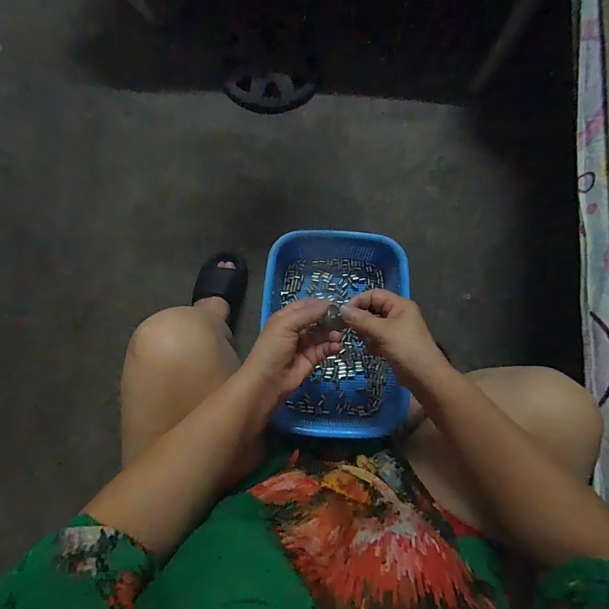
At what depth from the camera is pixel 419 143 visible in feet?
3.08

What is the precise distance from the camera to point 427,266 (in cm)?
93.3

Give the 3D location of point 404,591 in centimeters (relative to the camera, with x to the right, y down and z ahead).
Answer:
(6.2, 17.6, 21.3)

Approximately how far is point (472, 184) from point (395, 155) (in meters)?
0.22

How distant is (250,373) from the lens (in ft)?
1.16

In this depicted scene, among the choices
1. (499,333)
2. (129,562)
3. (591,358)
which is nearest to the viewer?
(129,562)

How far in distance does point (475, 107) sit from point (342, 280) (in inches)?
25.61

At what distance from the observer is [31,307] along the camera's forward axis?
836 millimetres

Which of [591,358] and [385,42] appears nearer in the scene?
[591,358]

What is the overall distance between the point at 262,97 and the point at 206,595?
1.06 m

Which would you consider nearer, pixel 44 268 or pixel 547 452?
pixel 547 452

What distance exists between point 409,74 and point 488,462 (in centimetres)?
96.8

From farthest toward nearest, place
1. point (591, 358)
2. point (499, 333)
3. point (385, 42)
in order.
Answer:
point (385, 42), point (499, 333), point (591, 358)

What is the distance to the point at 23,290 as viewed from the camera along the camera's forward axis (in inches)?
32.64

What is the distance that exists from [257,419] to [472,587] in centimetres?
21.7

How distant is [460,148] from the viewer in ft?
2.95

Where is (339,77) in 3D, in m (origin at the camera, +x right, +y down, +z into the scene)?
(0.097, -0.625, 0.953)

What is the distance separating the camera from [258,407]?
1.158ft

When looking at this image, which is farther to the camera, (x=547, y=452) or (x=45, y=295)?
(x=45, y=295)

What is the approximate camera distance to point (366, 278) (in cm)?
57.1

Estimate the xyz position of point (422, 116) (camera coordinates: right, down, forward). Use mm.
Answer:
(320, -508, 932)

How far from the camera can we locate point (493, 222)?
0.84m

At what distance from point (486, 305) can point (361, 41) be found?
2.477ft
